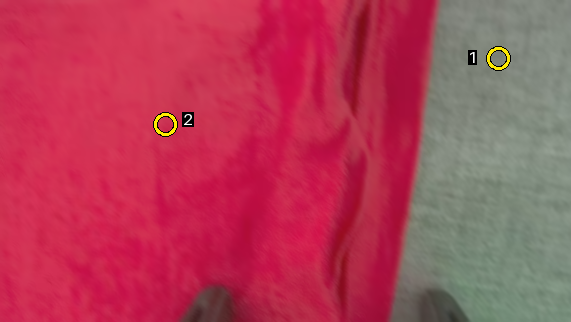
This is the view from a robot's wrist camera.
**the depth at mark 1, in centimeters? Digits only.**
10.1

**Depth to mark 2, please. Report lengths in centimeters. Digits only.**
10.6

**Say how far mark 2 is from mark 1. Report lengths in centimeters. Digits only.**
7.1

